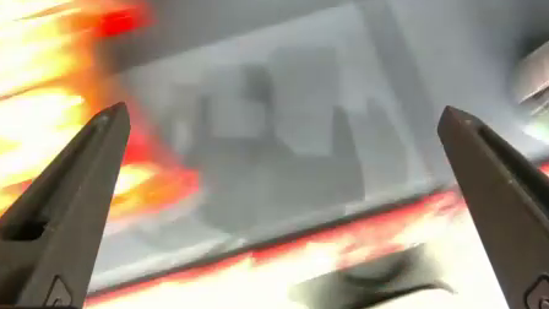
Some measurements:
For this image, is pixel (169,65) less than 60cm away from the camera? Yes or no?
Yes.
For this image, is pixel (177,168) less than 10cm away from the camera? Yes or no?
No.
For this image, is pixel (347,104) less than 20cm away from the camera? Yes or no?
No.
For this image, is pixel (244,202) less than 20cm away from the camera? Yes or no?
No.
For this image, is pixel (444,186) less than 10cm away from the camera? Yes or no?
No.
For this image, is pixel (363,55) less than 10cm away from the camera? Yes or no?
No.
